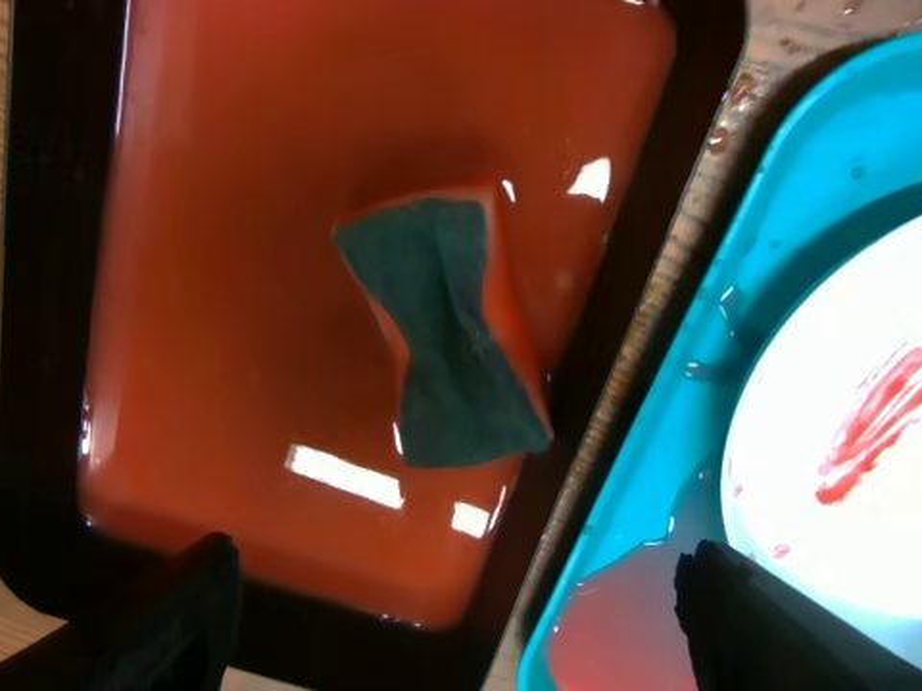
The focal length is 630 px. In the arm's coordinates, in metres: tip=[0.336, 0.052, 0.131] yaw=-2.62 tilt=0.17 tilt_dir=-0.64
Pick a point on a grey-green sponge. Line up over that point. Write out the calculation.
Grey-green sponge: pixel (444, 346)
Going straight down, the gripper lands at: (483, 352)
Error right in the image ≈ -0.012 m
Error up in the image ≈ 0.001 m
Image right, in the arm's axes = (cos(yaw), sin(yaw)) = (cos(-2.62), sin(-2.62)) = (-0.867, -0.498)
Image up, in the arm's axes = (-sin(yaw), cos(yaw)) = (0.498, -0.867)
Move = error right × image right + error up × image up = -0.012 × (-0.867, -0.498) + 0.001 × (0.498, -0.867) = (0.011, 0.005) m
Goal = tip + move = (0.336, 0.052) + (0.011, 0.005) = (0.347, 0.057) m
Length of the move = √(0.011² + 0.005²) = 0.012 m
Lined up before moving (within 0.02 m)? 0.012 < 0.02, so yes
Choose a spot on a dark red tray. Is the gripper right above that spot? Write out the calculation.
Dark red tray: pixel (231, 192)
Going straight down, the gripper lands at: (483, 352)
Error right in the image ≈ -0.088 m
Error up in the image ≈ 0.046 m
Image right, in the arm's axes = (cos(yaw), sin(yaw)) = (cos(-2.62), sin(-2.62)) = (-0.867, -0.498)
Image up, in the arm's axes = (-sin(yaw), cos(yaw)) = (0.498, -0.867)
Move = error right × image right + error up × image up = -0.088 × (-0.867, -0.498) + 0.046 × (0.498, -0.867) = (0.099, 0.004) m
Goal = tip + move = (0.336, 0.052) + (0.099, 0.004) = (0.435, 0.056) m
Length of the move = √(0.099² + 0.004²) = 0.099 m
Lined up (within 0.02 m)? 0.099 ≥ 0.02, so no
